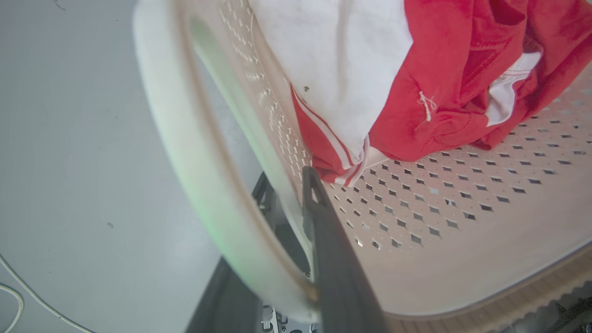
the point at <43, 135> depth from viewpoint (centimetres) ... 37.3
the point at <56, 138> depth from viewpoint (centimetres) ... 36.6
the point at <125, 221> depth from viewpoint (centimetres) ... 39.4
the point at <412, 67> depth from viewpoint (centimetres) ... 18.0
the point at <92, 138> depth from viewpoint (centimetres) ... 37.3
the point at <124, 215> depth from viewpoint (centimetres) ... 39.2
